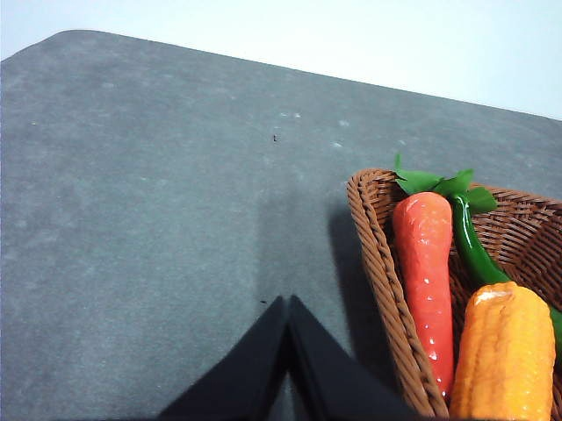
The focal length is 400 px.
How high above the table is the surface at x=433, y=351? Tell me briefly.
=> Measured up from the table, the surface at x=433, y=351 is at 35 millimeters.
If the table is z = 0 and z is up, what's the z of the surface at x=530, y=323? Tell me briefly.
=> Relative to the table, the height of the surface at x=530, y=323 is 61 millimeters.
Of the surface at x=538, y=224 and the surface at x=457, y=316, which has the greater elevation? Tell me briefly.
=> The one that's higher is the surface at x=538, y=224.
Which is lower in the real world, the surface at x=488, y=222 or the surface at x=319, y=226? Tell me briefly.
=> Of the surface at x=488, y=222 and the surface at x=319, y=226, the surface at x=319, y=226 is lower.
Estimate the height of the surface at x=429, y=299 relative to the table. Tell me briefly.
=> The surface at x=429, y=299 is 43 millimeters above the table.
